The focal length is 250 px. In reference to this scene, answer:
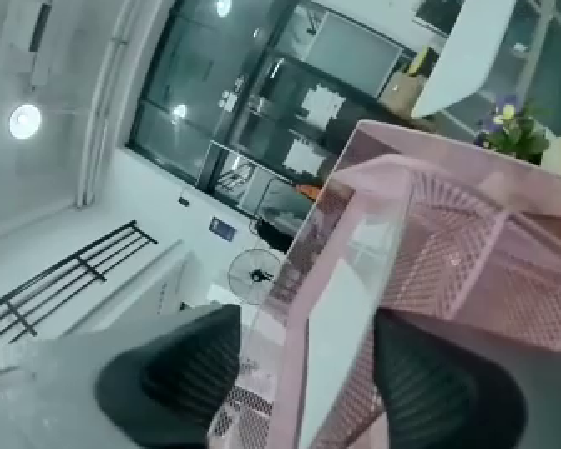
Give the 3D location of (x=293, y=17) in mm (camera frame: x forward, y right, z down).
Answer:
(2828, 123, -2896)

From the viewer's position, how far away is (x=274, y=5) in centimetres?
279.6

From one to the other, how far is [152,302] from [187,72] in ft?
12.322

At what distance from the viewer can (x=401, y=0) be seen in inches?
87.32

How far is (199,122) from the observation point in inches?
148.36

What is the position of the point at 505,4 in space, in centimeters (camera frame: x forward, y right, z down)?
(40.2, 67.0, -63.8)

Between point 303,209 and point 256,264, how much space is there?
1081 mm

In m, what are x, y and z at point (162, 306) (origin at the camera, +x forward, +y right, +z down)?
(4.566, -2.205, 1.569)

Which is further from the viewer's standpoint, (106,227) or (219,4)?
(106,227)

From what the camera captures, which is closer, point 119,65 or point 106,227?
point 119,65

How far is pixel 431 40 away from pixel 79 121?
558.9cm

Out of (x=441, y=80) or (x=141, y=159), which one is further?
(x=141, y=159)

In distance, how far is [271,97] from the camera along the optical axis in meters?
3.328

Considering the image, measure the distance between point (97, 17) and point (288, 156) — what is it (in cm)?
368.8

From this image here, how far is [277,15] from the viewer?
2850 millimetres

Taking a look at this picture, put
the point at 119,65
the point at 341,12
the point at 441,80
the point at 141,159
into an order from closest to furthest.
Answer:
the point at 441,80
the point at 341,12
the point at 119,65
the point at 141,159

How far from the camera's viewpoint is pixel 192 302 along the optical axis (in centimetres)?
484.2

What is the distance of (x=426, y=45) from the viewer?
2.405m

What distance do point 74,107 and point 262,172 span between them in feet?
10.972

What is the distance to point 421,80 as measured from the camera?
7.179 feet

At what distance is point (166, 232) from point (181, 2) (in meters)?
3.924

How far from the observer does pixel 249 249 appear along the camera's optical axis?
377.0 cm

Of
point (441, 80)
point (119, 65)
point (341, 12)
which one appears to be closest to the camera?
point (441, 80)
